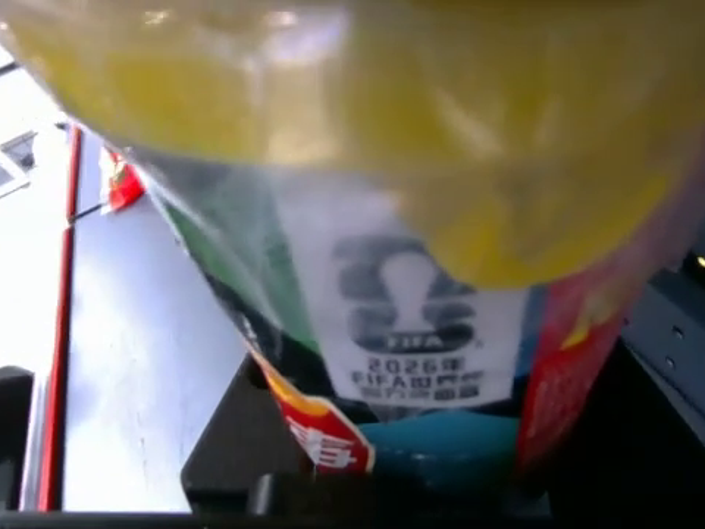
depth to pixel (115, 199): 0.412m
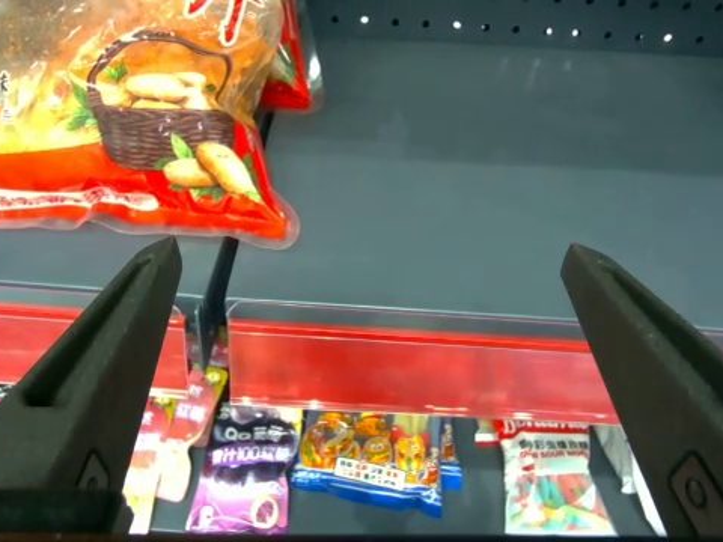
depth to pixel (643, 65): 0.386m
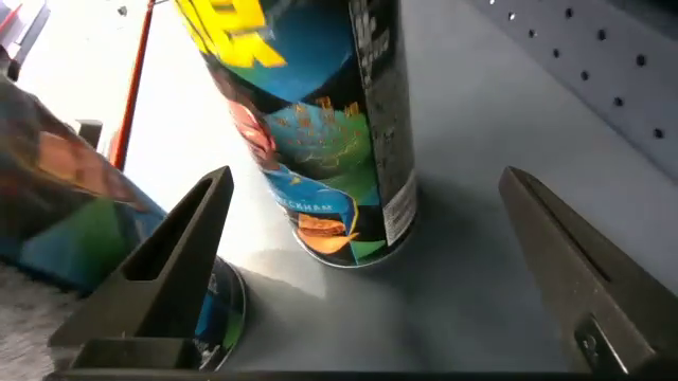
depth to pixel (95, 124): 0.283m
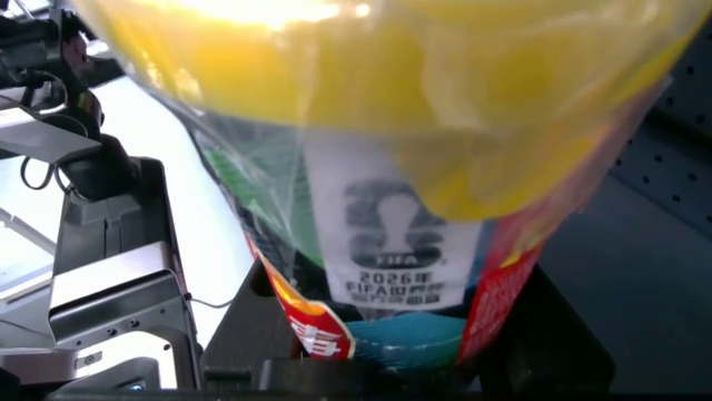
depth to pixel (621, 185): 0.314m
